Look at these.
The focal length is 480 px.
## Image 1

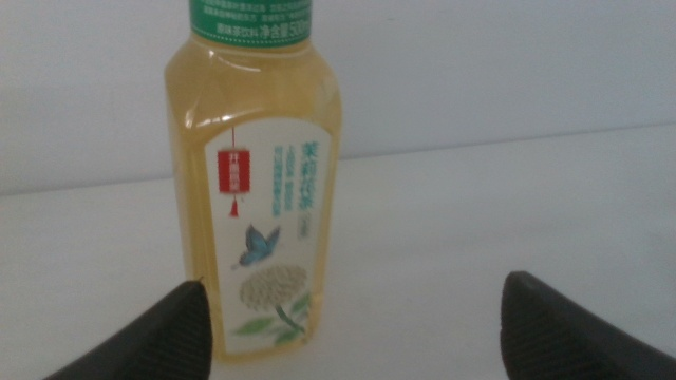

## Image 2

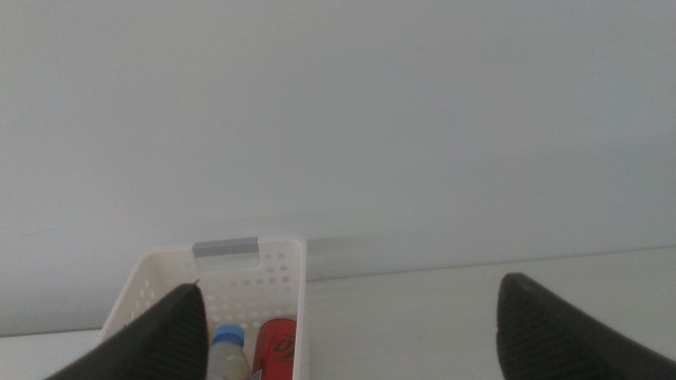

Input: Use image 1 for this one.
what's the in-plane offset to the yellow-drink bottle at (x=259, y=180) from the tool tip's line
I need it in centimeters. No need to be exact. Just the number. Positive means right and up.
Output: (-3, 1)
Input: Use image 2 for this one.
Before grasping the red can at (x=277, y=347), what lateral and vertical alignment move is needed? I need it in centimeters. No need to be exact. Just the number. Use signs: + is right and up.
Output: (-7, -26)
